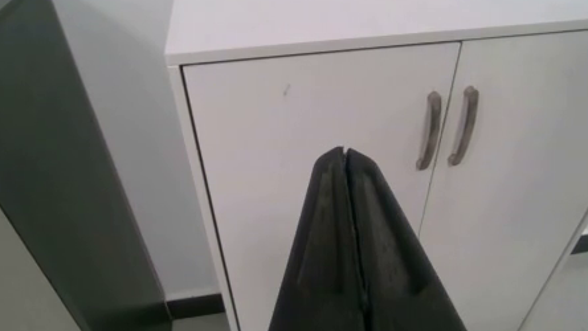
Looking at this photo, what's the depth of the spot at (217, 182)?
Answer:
I'd estimate 42 centimetres.
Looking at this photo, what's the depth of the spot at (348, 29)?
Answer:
I'd estimate 37 centimetres.
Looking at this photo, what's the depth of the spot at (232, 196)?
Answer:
I'd estimate 44 centimetres.
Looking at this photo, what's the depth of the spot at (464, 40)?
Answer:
I'd estimate 38 centimetres.
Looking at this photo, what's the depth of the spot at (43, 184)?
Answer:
I'd estimate 49 centimetres.
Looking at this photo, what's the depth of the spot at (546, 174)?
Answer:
I'd estimate 51 centimetres.
